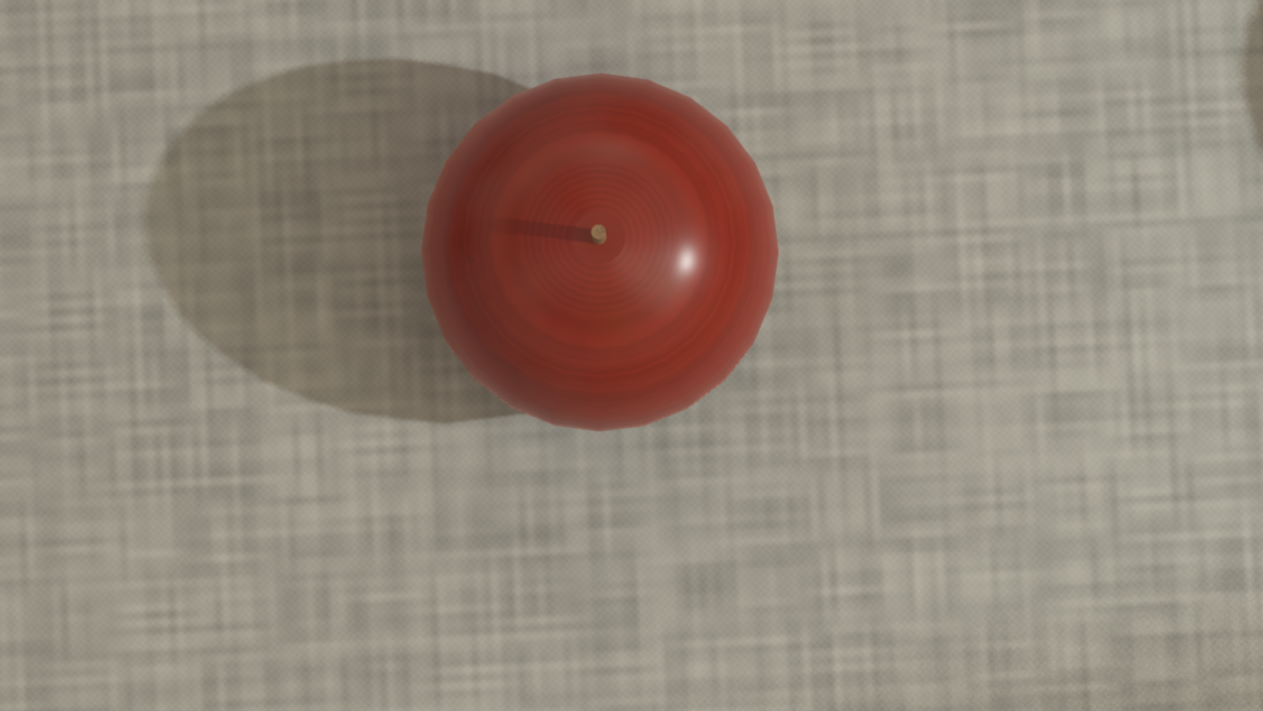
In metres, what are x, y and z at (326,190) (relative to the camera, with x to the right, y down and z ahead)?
(-0.057, -0.031, 0.951)

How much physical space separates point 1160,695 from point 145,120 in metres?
0.216

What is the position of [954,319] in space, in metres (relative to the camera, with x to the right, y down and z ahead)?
(0.060, -0.007, 0.950)

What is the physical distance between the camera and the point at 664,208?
35.17 inches

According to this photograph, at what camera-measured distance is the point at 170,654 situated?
94.5 cm

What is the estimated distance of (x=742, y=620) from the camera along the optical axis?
0.946 metres

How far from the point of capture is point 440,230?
90.7 centimetres

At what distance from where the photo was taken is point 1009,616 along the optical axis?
0.946m

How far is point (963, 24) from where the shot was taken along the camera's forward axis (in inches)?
37.53

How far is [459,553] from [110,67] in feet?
0.366

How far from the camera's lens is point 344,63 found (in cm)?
95.3

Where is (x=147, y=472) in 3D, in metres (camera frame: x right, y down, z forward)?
(-0.090, 0.022, 0.948)

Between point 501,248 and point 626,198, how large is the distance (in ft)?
0.078

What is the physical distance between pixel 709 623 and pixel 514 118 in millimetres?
106

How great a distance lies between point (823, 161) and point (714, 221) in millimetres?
60

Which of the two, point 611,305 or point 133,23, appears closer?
point 611,305

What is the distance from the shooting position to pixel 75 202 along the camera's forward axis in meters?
0.951

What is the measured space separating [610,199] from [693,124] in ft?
0.079

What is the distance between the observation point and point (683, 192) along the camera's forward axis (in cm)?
89.5
